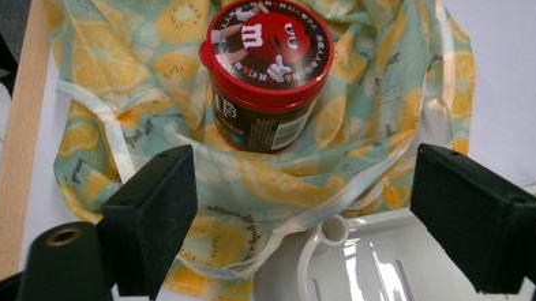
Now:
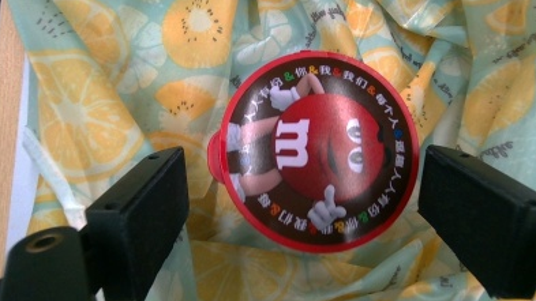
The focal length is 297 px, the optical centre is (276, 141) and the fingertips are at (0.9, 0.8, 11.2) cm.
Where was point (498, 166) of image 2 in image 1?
[395, 68]
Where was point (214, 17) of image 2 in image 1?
[194, 8]
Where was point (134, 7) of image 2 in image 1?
[135, 10]
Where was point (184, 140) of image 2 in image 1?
[177, 96]
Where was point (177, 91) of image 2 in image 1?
[170, 60]
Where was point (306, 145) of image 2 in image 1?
[261, 36]
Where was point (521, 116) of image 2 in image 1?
[401, 36]
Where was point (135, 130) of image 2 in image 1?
[144, 67]
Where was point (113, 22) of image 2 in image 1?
[121, 18]
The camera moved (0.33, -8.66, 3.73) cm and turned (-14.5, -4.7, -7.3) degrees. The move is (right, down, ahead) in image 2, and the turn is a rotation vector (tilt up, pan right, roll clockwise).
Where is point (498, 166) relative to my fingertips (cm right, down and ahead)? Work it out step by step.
Match in image 1: (395, 68)
Lens distortion: small
Corrected for the turn = (395, 68) rotated by (14.5, 4.7, 7.3) degrees = (453, -3)
Parallax in y = -3 - 166 = -169 px
Pixels from centre = -3 - 141 = -144 px
Depth = (focal length * move down - pixels from centre * move ahead) / parallax = (297 * (-8.66) - (-144) * 3.73) / (-169) = (-2572.02 - (-537.12)) / (-169) = -2034.9 / (-169) = 12.0 cm
Right of the camera ~ 9.1 cm
Down from the camera ~ 1.1 cm
Offset = (right, down, depth) - fingertips = (9.1, 1.1, 12.0) - (0.9, 0.8, 11.2) = (8.2, 0.3, 0.8) cm
Between the fingers? no
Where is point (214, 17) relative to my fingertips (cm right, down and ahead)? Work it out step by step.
Match in image 1: (194, 8)
Lens distortion: small
Corrected for the turn = (194, 8) rotated by (14.5, 4.7, 7.3) degrees = (233, -102)
Parallax in y = -102 - 17 = -119 px
Pixels from centre = -102 - 141 = -243 px
Depth = (focal length * move down - pixels from centre * move ahead) / parallax = (297 * (-8.66) - (-243) * 3.73) / (-119) = (-2572.02 - (-906.39)) / (-119) = -1665.63 / (-119) = 14.0 cm
Right of the camera = (x - centre x) * depth / focal length = (214 - 276) * 14.0 / 297 = -2.9 cm
Down from the camera = (y - centre y) * depth / focal length = (17 - 141) * 14.0 / 297 = -5.8 cm
Offset = (right, down, depth) - fingertips = (-2.9, -5.8, 14.0) - (0.9, 0.8, 11.2) = (-3.8, -6.6, 2.8) cm
Between the fingers? no
